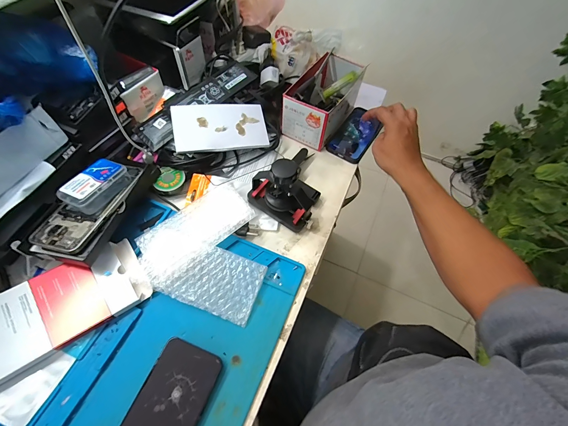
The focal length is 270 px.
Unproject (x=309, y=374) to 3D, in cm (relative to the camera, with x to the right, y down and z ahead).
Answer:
(4.9, 31.1, 52.9)

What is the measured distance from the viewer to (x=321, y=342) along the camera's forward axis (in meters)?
0.54

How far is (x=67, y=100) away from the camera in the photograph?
1.376ft

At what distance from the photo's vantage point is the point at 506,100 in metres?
1.23

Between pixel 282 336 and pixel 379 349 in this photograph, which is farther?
pixel 379 349

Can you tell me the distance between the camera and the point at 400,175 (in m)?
0.46

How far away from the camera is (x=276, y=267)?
42.7 centimetres

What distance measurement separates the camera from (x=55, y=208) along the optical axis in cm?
39.8

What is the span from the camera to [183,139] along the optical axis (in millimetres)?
486

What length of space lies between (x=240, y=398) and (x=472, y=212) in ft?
4.90

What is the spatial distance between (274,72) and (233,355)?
542 millimetres

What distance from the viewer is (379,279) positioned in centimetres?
127.8

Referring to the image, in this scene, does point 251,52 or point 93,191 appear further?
point 251,52

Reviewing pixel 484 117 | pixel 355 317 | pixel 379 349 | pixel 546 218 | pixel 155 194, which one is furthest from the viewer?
pixel 484 117

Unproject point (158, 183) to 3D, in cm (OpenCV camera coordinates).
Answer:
(-21.3, -5.1, 46.5)

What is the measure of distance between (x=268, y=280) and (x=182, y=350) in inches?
5.69

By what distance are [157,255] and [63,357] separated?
160mm

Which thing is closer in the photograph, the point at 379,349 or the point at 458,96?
the point at 379,349

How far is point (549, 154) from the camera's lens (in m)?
1.07

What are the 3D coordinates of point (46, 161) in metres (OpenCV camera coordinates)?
(-0.345, -0.076, 0.399)

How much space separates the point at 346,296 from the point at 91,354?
0.99m

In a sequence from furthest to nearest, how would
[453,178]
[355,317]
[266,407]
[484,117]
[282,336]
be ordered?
[453,178], [484,117], [355,317], [266,407], [282,336]

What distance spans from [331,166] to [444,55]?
1281mm
